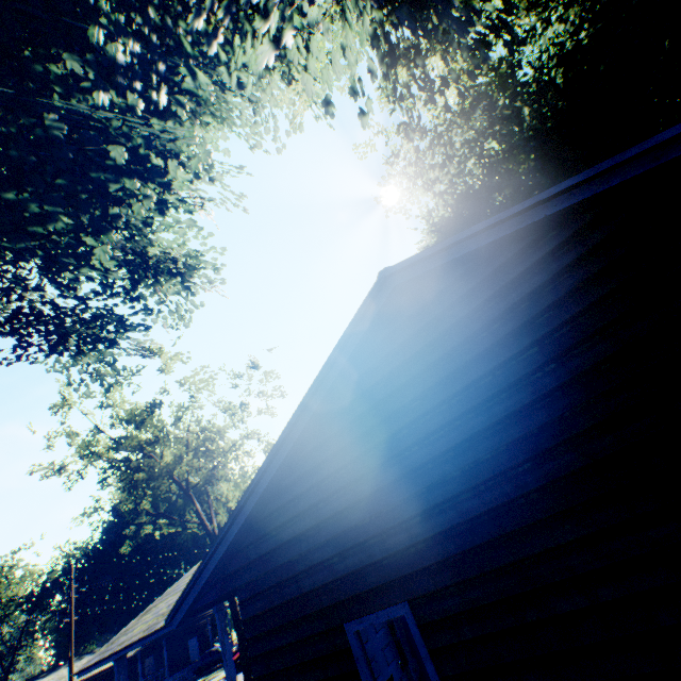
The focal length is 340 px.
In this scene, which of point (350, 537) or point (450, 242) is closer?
point (450, 242)

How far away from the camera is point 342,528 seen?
14.9ft

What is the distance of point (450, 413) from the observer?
3910mm

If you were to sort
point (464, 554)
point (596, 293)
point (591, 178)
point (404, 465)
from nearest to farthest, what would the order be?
point (591, 178) < point (596, 293) < point (464, 554) < point (404, 465)

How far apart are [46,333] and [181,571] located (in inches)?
2103

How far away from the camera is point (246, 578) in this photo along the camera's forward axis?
5496 millimetres

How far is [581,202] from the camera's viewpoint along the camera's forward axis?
9.97 feet

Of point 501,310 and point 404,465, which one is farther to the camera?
point 404,465

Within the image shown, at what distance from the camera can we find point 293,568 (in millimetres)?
4938

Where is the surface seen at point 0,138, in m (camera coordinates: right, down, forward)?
(-8.78, -5.20, 8.79)

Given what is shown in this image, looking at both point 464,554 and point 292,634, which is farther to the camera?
point 292,634

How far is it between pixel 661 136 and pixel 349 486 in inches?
185

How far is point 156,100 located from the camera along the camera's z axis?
9117 mm

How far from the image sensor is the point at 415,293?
14.7ft

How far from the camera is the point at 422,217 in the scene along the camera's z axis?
1933cm

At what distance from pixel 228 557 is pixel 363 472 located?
3.03 m

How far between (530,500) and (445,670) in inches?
78.8

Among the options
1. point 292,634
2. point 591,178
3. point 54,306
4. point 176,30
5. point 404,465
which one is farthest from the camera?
point 54,306

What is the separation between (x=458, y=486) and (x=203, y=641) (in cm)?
5726

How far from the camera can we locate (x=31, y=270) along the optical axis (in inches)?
677

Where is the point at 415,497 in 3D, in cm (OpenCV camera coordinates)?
(88, 184, 400)

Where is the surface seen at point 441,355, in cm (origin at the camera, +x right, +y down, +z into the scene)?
(121, 19, 410)

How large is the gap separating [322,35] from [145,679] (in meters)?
59.7
